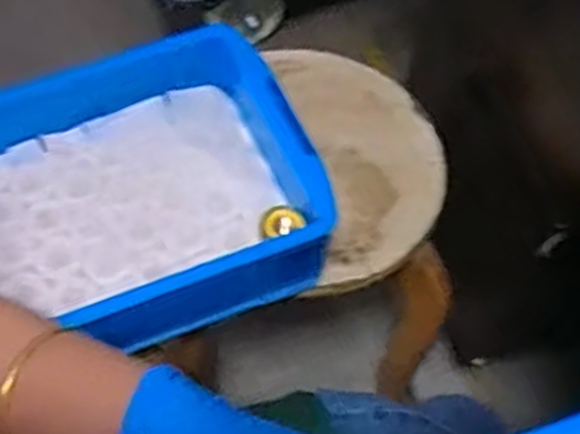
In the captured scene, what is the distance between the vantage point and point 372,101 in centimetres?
85.8

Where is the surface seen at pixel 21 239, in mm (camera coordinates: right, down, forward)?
(-230, 19, 709)

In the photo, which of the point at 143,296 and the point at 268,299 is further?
the point at 268,299

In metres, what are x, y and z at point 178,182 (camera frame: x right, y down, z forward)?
(-0.100, -0.031, 0.748)

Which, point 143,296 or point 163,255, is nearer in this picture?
point 143,296

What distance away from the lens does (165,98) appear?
77.5 cm

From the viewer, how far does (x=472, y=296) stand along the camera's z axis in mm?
995

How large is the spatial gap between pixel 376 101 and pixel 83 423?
578mm

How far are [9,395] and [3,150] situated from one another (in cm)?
45.6

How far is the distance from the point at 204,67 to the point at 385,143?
0.196 m

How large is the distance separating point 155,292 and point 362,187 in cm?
26.7

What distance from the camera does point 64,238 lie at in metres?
0.713

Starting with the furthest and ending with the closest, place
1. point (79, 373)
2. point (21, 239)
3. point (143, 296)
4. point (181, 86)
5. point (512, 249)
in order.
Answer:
1. point (512, 249)
2. point (181, 86)
3. point (21, 239)
4. point (143, 296)
5. point (79, 373)

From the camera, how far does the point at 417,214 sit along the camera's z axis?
0.798 metres

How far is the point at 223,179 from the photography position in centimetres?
75.8

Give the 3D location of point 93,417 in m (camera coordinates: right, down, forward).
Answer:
(-0.083, 0.085, 0.348)

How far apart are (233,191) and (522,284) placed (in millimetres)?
402

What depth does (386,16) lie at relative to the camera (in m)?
1.392

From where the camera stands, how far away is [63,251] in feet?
2.324

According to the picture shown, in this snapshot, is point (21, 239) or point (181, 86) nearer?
point (21, 239)

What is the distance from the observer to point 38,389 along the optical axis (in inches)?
13.49

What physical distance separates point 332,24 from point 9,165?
2.650 feet

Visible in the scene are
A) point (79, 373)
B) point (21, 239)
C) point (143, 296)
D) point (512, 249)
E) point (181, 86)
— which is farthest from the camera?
point (512, 249)
